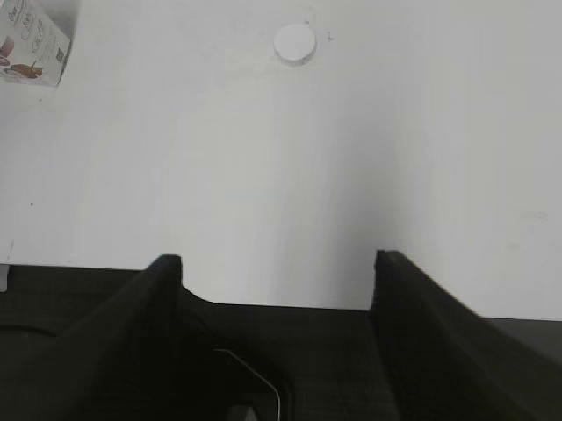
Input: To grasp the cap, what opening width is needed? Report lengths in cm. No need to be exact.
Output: 4 centimetres.
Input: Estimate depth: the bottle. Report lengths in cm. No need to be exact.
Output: 37 centimetres.
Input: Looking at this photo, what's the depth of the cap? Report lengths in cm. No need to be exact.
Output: 41 centimetres.
